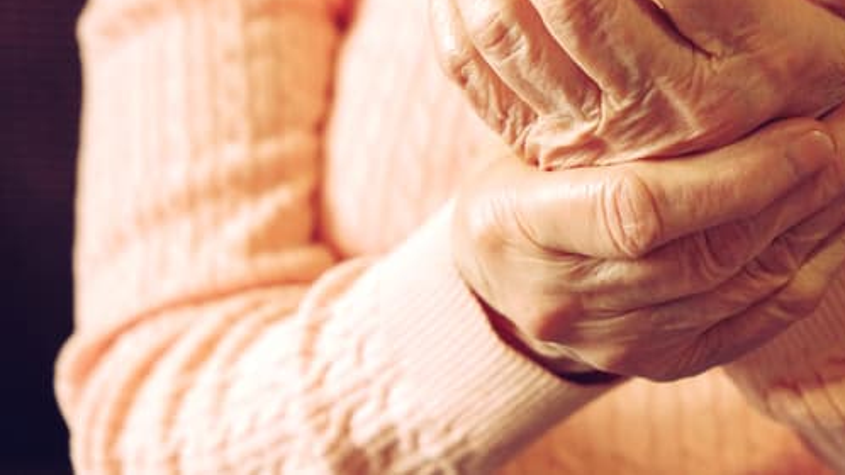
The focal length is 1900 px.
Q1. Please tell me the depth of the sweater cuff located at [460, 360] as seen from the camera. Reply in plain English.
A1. 67.5 centimetres or so.

